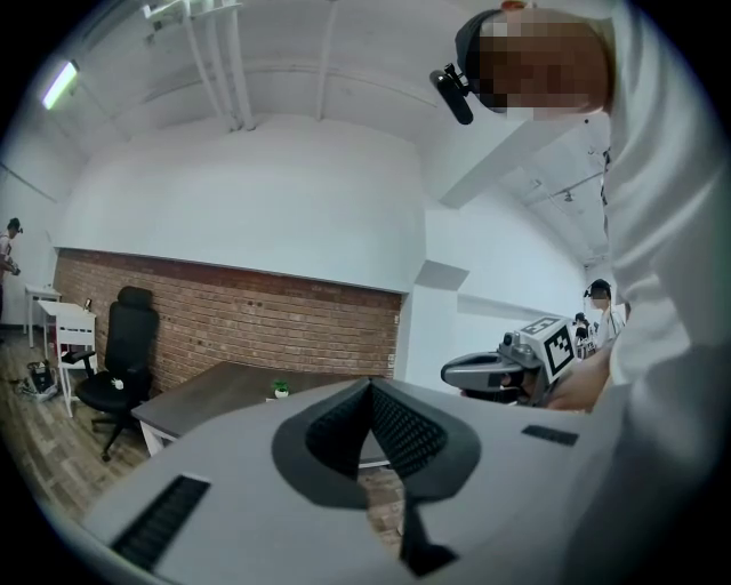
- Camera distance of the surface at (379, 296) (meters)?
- 1.352 m.
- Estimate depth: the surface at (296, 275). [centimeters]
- 111.0 cm.
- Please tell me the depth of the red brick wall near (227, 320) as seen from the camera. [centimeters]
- 105.2 cm.
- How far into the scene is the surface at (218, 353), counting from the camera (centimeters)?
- 100.1 cm.
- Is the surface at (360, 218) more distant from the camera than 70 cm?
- Yes.
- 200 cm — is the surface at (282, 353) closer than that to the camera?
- Yes.
